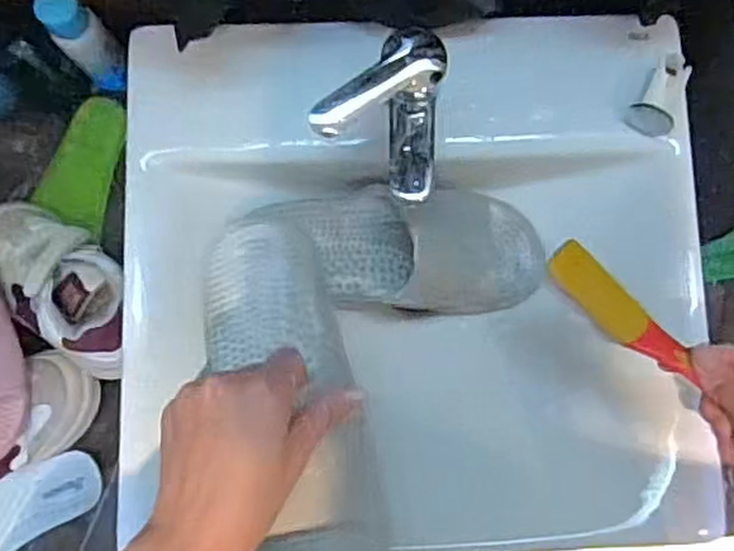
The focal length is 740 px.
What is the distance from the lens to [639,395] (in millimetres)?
559

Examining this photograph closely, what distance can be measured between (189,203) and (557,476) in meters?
0.365

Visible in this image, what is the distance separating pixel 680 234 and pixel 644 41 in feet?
0.522

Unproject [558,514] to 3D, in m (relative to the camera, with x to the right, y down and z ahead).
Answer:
(0.154, 0.191, 0.585)

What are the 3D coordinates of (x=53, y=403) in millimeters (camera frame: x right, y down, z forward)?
(-266, 109, 655)

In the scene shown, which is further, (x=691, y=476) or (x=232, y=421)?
(x=691, y=476)

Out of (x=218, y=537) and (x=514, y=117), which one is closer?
(x=218, y=537)

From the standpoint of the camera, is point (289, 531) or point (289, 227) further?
point (289, 227)

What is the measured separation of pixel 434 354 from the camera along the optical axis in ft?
2.115

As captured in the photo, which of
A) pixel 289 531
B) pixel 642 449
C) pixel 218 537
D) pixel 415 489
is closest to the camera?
pixel 218 537

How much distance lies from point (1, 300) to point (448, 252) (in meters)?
0.368

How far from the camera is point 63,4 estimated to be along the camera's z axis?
59.8 cm

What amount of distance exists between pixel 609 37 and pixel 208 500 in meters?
0.461

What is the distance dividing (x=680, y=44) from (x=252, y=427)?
449 millimetres

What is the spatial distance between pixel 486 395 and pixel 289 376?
0.273m

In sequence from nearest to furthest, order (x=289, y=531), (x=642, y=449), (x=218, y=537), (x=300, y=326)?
(x=218, y=537), (x=289, y=531), (x=300, y=326), (x=642, y=449)

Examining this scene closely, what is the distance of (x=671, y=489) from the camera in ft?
1.778

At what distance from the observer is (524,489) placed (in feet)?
1.979

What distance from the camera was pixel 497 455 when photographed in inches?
24.34

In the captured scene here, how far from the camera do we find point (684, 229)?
0.564 meters

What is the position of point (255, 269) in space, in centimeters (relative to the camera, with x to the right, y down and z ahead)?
(-7.8, -0.5, 53.1)

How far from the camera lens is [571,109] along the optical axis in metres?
0.588

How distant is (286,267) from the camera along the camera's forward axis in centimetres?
52.5
